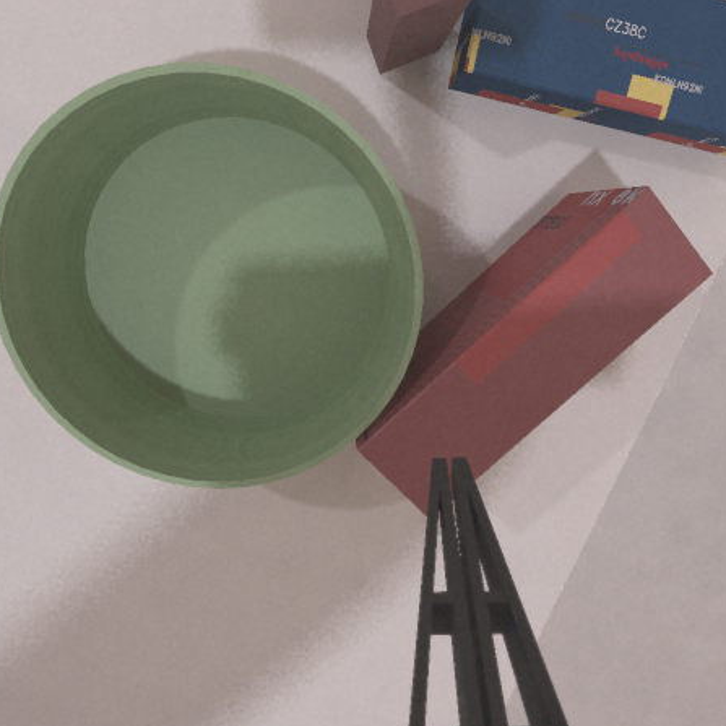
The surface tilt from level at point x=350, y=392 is 86°.
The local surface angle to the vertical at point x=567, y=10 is 90°.
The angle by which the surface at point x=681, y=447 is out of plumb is 90°.
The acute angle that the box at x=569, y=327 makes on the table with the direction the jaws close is 41°.
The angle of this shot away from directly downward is 15°.
